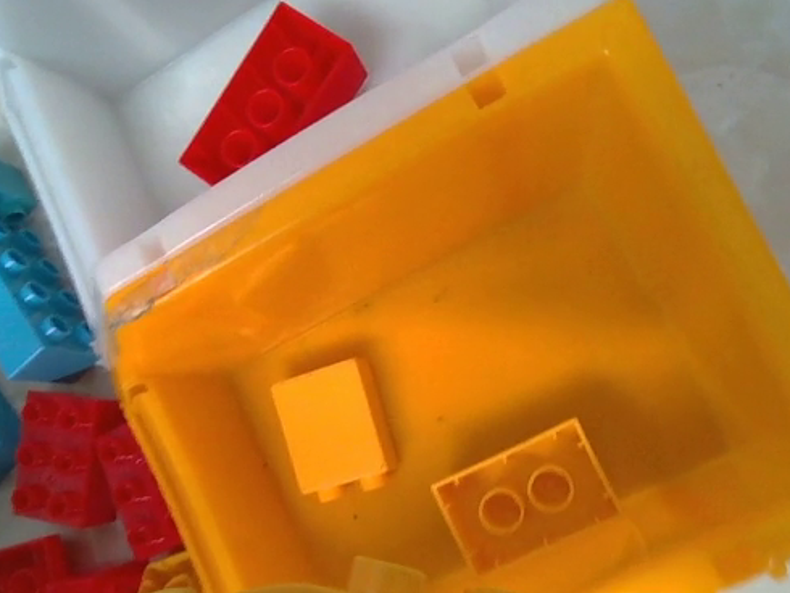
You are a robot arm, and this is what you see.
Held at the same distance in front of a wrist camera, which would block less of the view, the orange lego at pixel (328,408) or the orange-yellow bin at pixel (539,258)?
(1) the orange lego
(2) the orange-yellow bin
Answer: (1)
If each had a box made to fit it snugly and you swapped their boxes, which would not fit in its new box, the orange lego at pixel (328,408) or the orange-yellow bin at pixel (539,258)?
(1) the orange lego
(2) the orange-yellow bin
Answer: (2)
